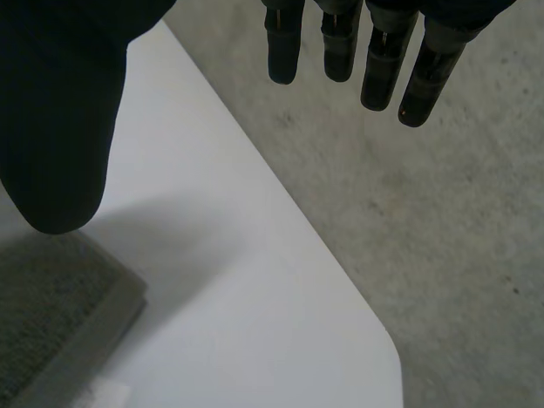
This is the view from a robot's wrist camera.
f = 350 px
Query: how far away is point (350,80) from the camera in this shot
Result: 53.6 centimetres.
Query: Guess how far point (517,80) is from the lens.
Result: 46.7 centimetres.
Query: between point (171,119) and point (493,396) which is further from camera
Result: Point (493,396).
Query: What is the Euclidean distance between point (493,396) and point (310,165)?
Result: 48.7 centimetres.
